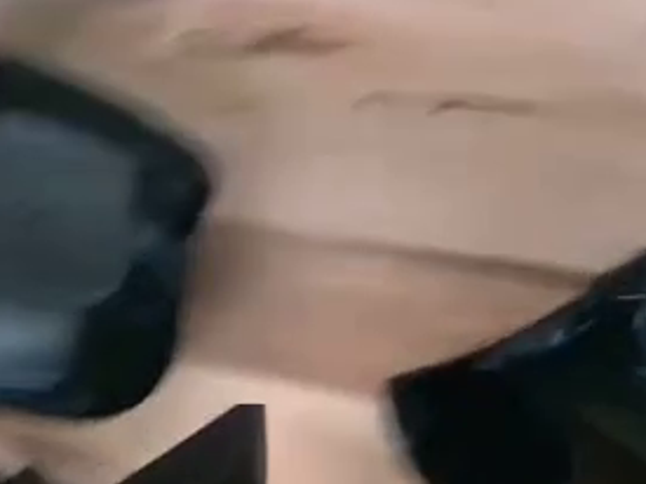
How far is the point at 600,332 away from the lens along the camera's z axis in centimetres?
15.0

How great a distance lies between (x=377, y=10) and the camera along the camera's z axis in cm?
14.5

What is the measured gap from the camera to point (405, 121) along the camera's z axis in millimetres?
153

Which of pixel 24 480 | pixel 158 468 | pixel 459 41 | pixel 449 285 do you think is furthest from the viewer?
pixel 24 480

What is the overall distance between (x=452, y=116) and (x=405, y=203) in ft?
0.069

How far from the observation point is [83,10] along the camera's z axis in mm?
160

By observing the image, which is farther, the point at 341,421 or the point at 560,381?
the point at 341,421

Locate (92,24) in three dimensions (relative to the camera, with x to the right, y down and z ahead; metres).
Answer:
(-0.046, -0.044, 0.160)

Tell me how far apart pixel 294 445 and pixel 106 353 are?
0.189ft

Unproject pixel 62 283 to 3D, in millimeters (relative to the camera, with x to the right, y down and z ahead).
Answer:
(-55, 9, 162)

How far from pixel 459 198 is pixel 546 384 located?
1.66 inches

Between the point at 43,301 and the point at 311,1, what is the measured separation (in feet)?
0.273

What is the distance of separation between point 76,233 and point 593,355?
0.109 m

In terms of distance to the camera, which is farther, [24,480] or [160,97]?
[24,480]

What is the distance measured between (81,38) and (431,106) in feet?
0.241

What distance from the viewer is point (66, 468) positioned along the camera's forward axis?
0.218 metres

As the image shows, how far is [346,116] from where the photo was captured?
0.155 metres

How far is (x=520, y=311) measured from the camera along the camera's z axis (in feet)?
0.536

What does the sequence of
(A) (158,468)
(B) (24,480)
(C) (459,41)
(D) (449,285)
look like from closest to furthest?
(A) (158,468)
(C) (459,41)
(D) (449,285)
(B) (24,480)

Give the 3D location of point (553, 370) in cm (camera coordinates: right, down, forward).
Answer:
(4.7, 2.6, 15.2)

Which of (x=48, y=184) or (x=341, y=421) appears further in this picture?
(x=341, y=421)

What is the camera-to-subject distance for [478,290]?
0.538 feet

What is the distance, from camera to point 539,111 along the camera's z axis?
0.146 meters
